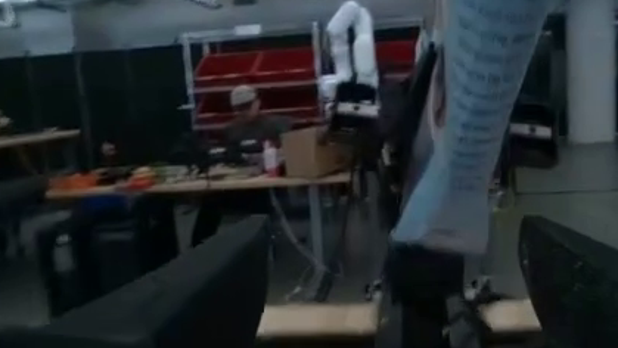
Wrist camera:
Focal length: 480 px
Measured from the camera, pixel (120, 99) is 15.4ft away.
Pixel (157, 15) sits 16.2ft from the camera.
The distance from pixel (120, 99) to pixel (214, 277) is 16.3ft.
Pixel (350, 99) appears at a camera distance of 1.3ft.
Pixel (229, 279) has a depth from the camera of 0.3ft.
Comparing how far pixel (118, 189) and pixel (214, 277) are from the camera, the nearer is pixel (214, 277).
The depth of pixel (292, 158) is 8.8ft.
